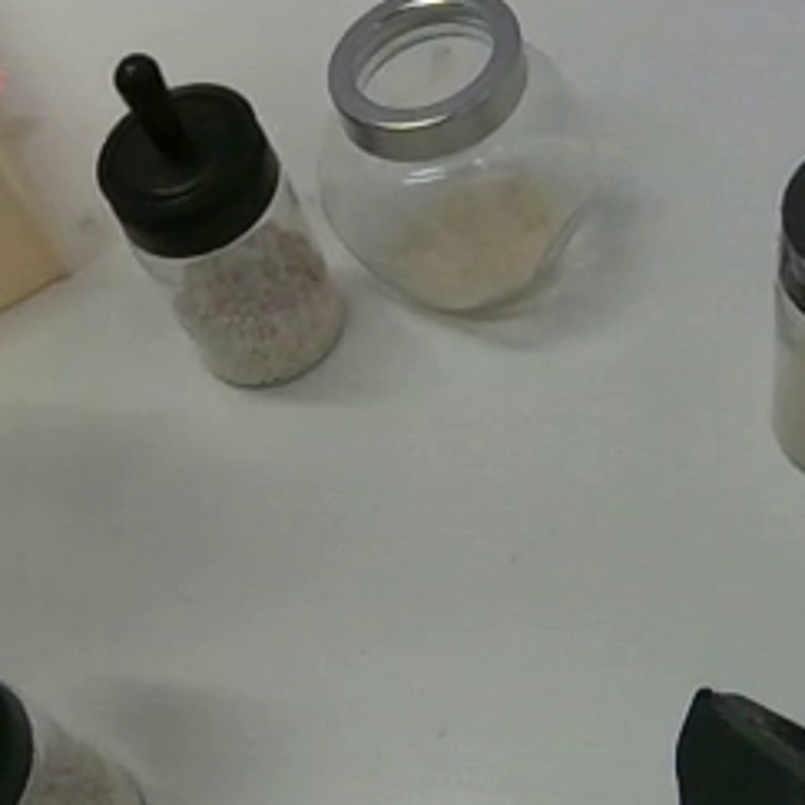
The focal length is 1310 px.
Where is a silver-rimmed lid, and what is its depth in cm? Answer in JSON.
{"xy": [412, 134], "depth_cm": 43.6}
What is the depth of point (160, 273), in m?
0.48
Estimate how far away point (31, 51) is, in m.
0.68
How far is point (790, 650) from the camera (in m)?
0.42
